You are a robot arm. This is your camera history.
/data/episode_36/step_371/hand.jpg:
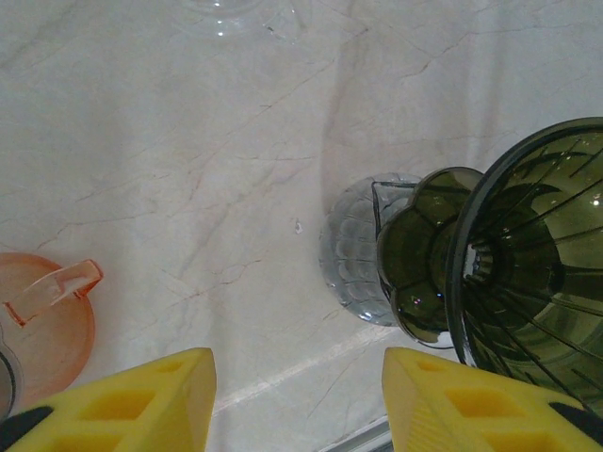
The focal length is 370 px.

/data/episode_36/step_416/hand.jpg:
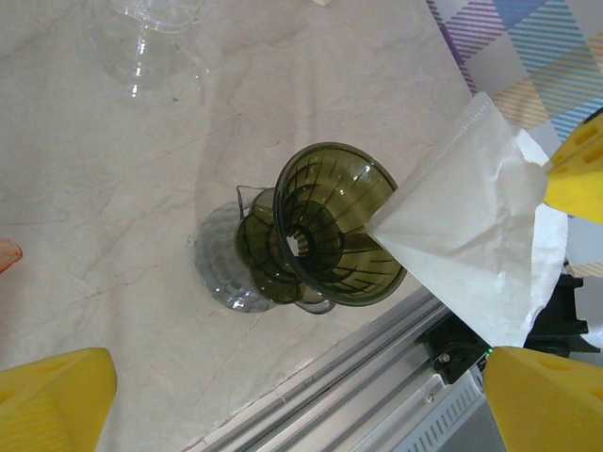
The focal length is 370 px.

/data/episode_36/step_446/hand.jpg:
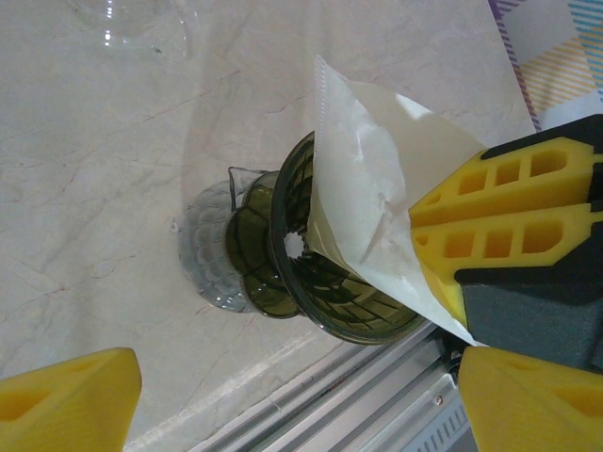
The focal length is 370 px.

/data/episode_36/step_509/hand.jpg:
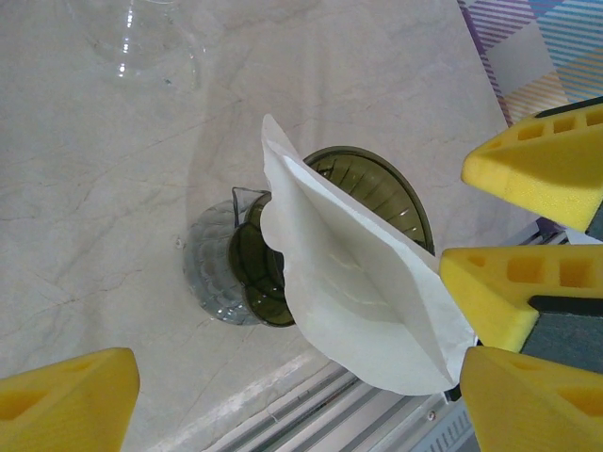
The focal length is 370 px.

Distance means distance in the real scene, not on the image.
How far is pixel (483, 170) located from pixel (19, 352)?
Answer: approx. 30.6 centimetres
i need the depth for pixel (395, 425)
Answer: approx. 38.8 centimetres
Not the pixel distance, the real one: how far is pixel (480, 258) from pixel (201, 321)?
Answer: approx. 24.7 centimetres
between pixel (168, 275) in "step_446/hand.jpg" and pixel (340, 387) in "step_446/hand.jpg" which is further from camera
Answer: pixel (340, 387) in "step_446/hand.jpg"
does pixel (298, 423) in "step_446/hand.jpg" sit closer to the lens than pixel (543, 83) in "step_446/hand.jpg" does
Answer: yes
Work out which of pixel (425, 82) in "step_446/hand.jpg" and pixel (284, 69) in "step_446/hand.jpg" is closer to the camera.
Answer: pixel (284, 69) in "step_446/hand.jpg"
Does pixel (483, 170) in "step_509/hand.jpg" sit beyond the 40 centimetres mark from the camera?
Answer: no
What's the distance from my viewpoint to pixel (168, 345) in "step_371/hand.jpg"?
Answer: approx. 26.8 centimetres
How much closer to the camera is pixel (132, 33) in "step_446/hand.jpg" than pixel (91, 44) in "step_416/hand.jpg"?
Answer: 5.2 centimetres
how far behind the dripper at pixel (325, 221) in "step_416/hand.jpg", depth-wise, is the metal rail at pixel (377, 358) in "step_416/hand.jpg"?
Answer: approx. 12.5 centimetres
